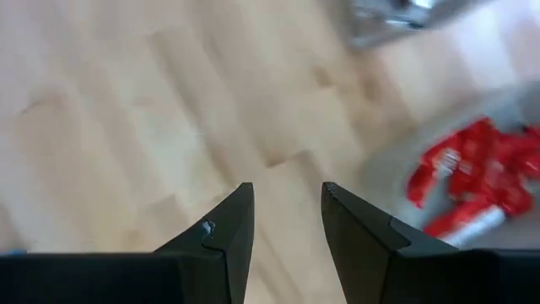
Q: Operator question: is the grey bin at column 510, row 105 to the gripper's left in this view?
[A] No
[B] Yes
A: [A] No
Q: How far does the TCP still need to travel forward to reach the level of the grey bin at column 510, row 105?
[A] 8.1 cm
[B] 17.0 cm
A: [B] 17.0 cm
